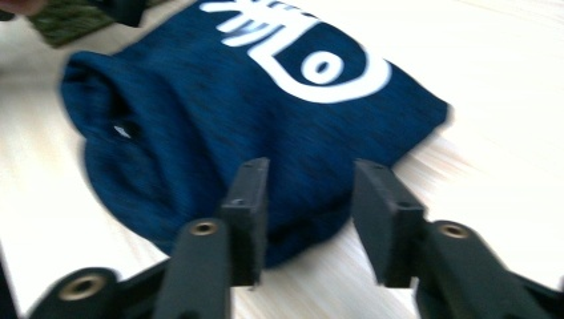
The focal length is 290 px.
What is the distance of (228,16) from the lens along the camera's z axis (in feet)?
0.677

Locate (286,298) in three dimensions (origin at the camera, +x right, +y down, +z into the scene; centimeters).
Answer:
(0.2, 6.6, 13.7)

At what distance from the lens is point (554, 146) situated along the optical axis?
0.562 ft

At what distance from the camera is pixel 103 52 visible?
28.7 centimetres

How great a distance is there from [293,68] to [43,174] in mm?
186

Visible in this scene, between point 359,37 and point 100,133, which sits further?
point 359,37

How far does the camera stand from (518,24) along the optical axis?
0.811 ft

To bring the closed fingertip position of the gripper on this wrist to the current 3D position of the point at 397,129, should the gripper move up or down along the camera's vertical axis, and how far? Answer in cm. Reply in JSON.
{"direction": "up", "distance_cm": 2.1}

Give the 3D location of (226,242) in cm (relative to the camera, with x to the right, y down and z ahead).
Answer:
(-1.2, 1.8, 6.1)

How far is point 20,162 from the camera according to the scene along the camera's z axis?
207 millimetres

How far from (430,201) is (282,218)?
9.7 centimetres

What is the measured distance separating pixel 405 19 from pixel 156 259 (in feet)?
0.928

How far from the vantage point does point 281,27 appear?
181mm

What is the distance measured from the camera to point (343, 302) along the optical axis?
134 mm

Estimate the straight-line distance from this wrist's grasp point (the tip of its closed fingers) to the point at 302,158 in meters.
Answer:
0.015

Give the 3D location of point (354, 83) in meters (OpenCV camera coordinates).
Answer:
(0.038, -0.040, 0.152)

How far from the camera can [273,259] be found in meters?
0.111

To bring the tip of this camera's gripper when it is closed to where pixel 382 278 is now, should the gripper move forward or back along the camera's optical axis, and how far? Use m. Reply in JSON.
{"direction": "back", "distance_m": 0.039}

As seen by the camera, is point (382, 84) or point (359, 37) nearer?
point (382, 84)

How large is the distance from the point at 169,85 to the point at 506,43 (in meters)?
0.261

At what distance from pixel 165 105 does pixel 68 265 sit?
10.8 centimetres

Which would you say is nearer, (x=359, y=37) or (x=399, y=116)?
(x=399, y=116)

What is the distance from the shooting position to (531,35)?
23.7cm

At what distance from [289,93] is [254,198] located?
95mm

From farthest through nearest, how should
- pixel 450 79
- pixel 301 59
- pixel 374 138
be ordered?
pixel 450 79 > pixel 301 59 > pixel 374 138

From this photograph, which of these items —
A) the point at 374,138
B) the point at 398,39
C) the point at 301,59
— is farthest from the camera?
the point at 398,39

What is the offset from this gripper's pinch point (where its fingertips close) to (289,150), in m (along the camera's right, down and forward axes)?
(-0.005, -0.010, 0.016)
